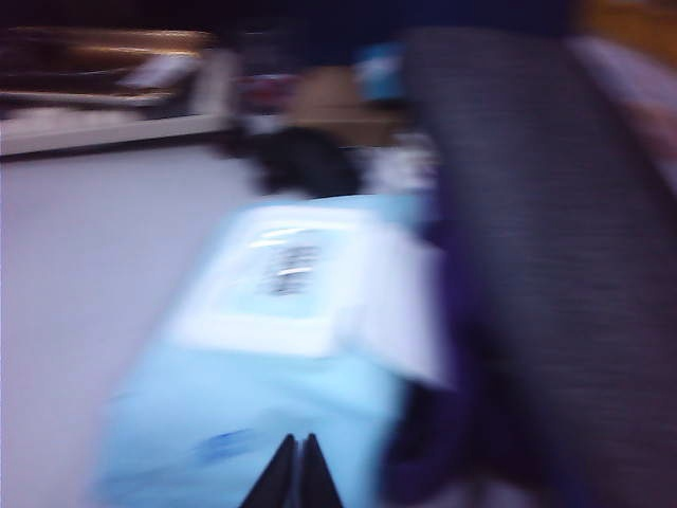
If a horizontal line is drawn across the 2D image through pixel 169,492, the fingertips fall above it.
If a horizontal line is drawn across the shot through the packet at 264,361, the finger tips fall below it.
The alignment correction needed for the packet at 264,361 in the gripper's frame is 3 cm to the left and 6 cm down.
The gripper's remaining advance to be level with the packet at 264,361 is 8 cm.
